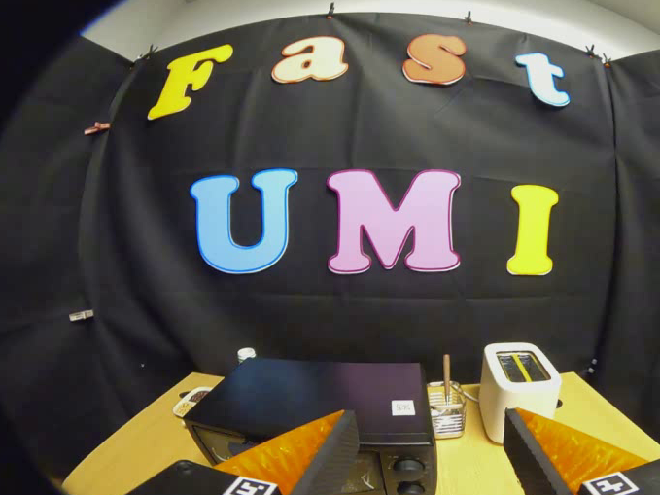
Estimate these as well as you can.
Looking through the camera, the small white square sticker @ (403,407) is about 35.2cm away.
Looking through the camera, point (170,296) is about 91.0cm away.
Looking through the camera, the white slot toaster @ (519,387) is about 40.4cm away.
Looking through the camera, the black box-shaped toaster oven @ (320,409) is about 36.9cm away.
